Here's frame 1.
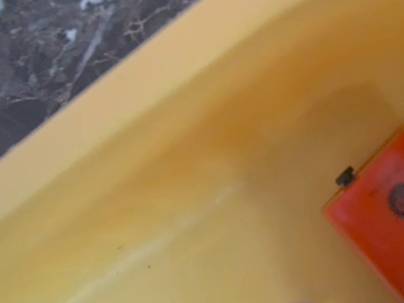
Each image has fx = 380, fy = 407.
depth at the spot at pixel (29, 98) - 0.16 metres
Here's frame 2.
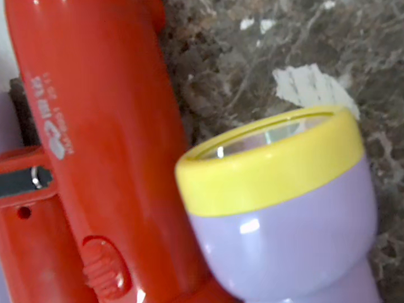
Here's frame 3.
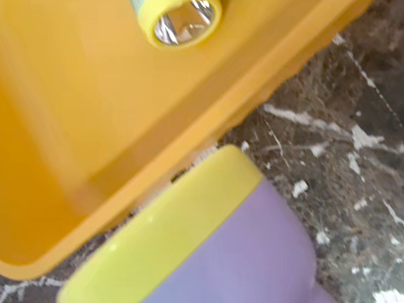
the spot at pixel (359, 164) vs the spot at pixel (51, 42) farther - the spot at pixel (51, 42)
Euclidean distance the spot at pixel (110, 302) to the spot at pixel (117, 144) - 0.21 metres
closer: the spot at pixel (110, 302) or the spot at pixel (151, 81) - the spot at pixel (110, 302)
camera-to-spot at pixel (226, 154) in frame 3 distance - 0.07 metres
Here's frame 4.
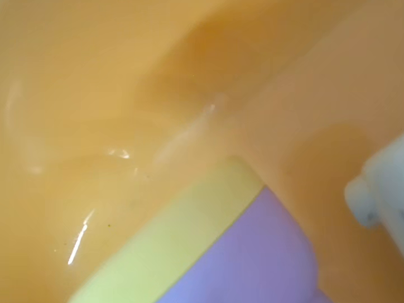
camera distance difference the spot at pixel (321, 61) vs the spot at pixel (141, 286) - 0.03 metres
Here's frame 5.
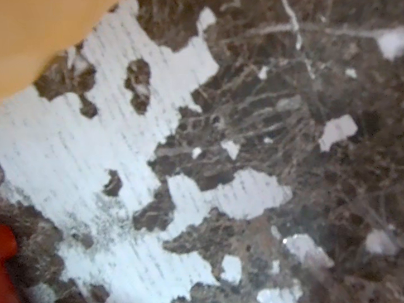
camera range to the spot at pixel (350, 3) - 0.08 metres
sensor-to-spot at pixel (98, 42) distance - 0.12 metres
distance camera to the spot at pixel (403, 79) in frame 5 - 0.08 metres
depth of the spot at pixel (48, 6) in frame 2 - 0.11 metres
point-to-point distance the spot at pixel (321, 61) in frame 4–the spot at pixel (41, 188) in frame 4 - 0.09 metres
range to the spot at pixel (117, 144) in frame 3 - 0.27 metres
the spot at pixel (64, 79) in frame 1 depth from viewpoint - 0.15 metres
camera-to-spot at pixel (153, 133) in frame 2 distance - 0.11 metres
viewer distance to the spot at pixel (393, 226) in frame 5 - 0.09 metres
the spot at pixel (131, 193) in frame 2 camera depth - 0.11 metres
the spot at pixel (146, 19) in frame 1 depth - 0.14 metres
